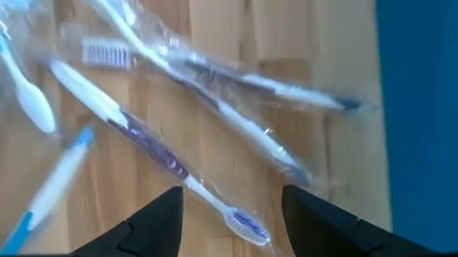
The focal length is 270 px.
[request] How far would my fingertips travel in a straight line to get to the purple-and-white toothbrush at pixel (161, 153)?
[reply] Roughly 0.080 m.
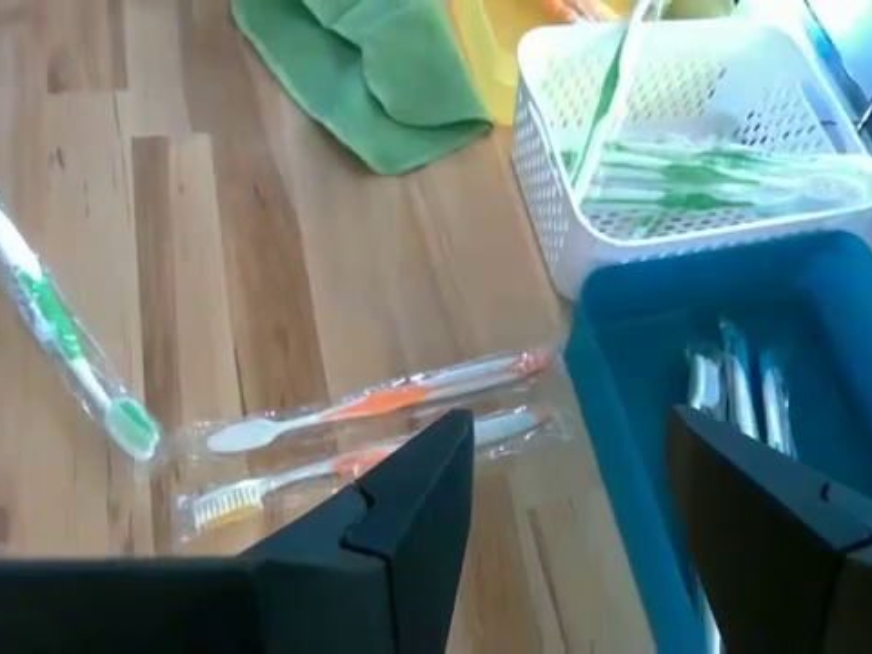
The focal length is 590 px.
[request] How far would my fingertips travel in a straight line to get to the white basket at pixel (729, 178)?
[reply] Roughly 0.272 m.
